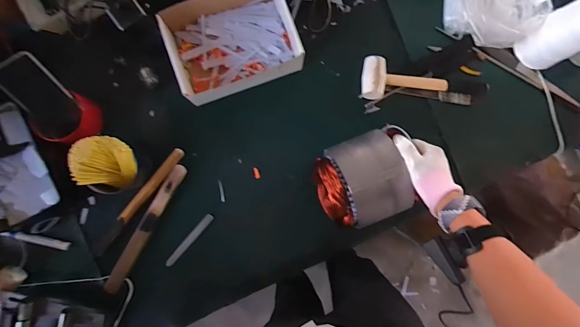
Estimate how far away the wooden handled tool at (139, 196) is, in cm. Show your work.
Opposite edges: (181, 150), (94, 254)
Physical size parallel to the image plane ~ 27.1 cm
Apparent size = sqrt((181 - 94)**2 + (254 - 150)**2) = 136 px
Focal length ~ 320 px
Distance from the camera = focal length * physical size / apparent size = 320 * 27.1 / 136 = 63.8 cm
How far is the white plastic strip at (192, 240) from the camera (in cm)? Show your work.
Opposite edges: (212, 215), (166, 266)
Physical size parallel to the image plane ~ 13.9 cm
Apparent size = sqrt((212 - 166)**2 + (266 - 215)**2) = 69 px
Distance from the camera = focal length * physical size / apparent size = 320 * 13.9 / 69 = 64.5 cm
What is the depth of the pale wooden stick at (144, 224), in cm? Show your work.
Opposite edges: (182, 165), (108, 293)
Physical size parallel to the image plane ~ 29.2 cm
Apparent size = sqrt((182 - 108)**2 + (293 - 165)**2) = 148 px
Distance from the camera = focal length * physical size / apparent size = 320 * 29.2 / 148 = 63.1 cm
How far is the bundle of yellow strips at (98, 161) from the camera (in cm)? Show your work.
Opposite edges: (67, 164), (137, 164)
Physical size parallel to the image plane ~ 13.0 cm
Apparent size = 137 - 67 = 70 px
Distance from the camera = focal length * physical size / apparent size = 320 * 13.0 / 70 = 59.4 cm
